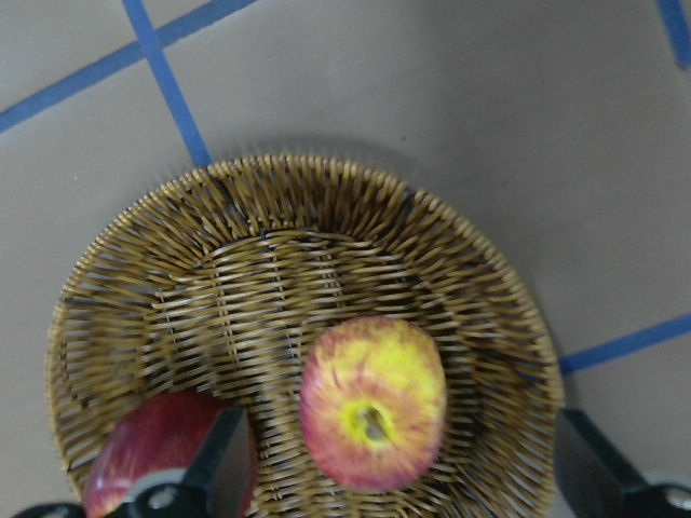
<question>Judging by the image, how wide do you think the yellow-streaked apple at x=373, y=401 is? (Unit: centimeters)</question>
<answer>6.5 cm, roughly.</answer>
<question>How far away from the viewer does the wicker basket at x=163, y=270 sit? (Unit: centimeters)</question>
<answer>Around 26.8 cm.</answer>
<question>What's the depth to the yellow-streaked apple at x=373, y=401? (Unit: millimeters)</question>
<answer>Looks like 210 mm.</answer>
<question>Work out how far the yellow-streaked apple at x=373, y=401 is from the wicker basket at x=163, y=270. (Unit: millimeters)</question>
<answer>The distance is about 135 mm.</answer>
